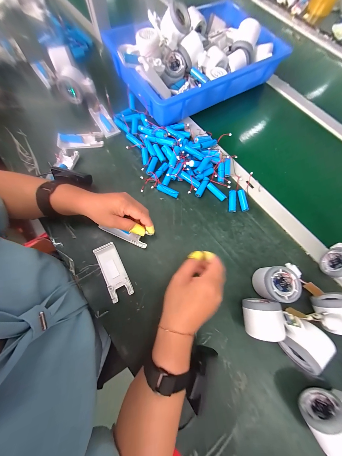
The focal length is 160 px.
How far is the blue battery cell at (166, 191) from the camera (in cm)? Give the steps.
Endpoints: (156, 185), (178, 195)
Real size ≈ 5.4 cm
Apparent size = √((178 - 156)² + (195 - 185)²) = 24 px
Depth = focal length · real size / apparent size = 160 · 5.4 / 24 = 36.0 cm
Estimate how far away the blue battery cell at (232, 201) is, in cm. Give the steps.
Endpoints: (232, 190), (232, 212)
Real size ≈ 5.2 cm
Apparent size = 212 - 190 = 22 px
Depth = focal length · real size / apparent size = 160 · 5.2 / 22 = 37.8 cm
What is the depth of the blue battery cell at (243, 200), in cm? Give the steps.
Endpoints: (240, 189), (245, 211)
Real size ≈ 5.2 cm
Apparent size = √((245 - 240)² + (211 - 189)²) = 23 px
Depth = focal length · real size / apparent size = 160 · 5.2 / 23 = 36.2 cm
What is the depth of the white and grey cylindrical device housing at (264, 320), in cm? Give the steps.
Endpoints: (243, 320), (285, 320)
Real size ≈ 7.2 cm
Apparent size = 285 - 243 = 42 px
Depth = focal length · real size / apparent size = 160 · 7.2 / 42 = 27.4 cm
